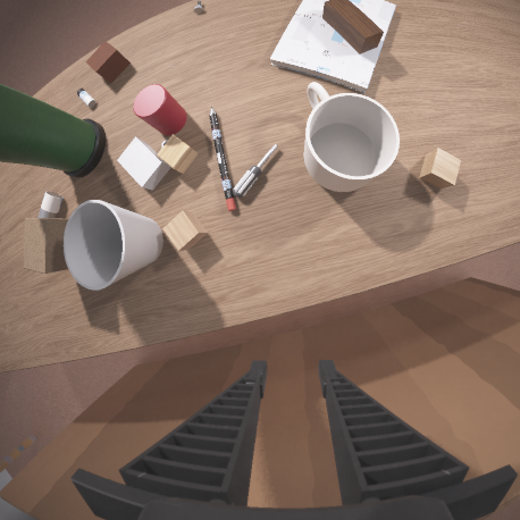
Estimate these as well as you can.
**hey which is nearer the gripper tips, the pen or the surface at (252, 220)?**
the surface at (252, 220)

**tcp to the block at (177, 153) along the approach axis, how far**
0.156 m

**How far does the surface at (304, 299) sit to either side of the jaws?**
right by 0.015 m

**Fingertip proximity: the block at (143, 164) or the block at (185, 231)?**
the block at (185, 231)

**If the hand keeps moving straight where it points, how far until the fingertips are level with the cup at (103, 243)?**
0.145 m

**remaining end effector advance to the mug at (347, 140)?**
0.181 m

